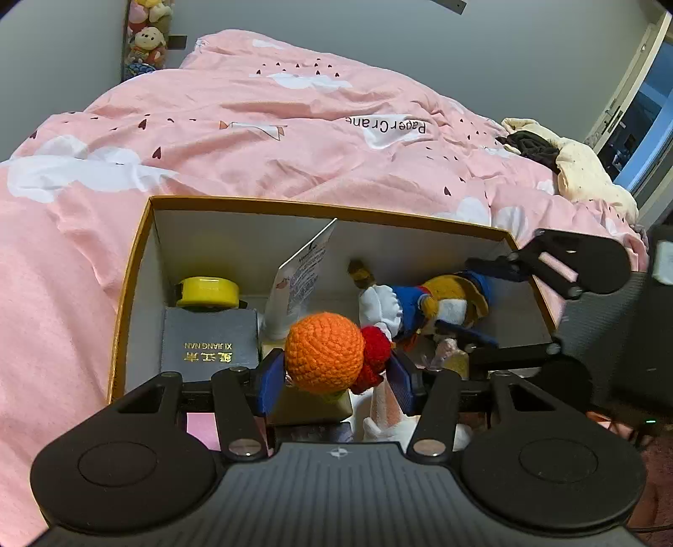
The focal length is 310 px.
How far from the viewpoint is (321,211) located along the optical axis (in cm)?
20.5

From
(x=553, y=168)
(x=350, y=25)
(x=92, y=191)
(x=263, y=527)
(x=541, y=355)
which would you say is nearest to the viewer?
(x=263, y=527)

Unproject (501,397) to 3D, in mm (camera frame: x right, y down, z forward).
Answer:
(47, 33, 77)

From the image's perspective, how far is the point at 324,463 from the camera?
0.184 ft

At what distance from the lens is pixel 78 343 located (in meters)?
0.128

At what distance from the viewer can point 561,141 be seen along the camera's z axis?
2.311 ft

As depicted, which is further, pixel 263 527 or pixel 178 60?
pixel 178 60

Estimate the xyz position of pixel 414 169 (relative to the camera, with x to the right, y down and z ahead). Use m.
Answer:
(0.097, -0.145, 0.379)

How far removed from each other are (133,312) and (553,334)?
244 mm

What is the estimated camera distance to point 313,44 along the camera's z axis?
54.19 inches

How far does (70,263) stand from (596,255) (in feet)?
1.137

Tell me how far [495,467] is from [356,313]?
0.248m

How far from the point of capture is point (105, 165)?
22.6cm

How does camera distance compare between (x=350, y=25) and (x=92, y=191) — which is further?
(x=350, y=25)

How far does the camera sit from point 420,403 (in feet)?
0.337

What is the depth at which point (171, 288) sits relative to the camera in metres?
0.232

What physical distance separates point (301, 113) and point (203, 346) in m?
0.450
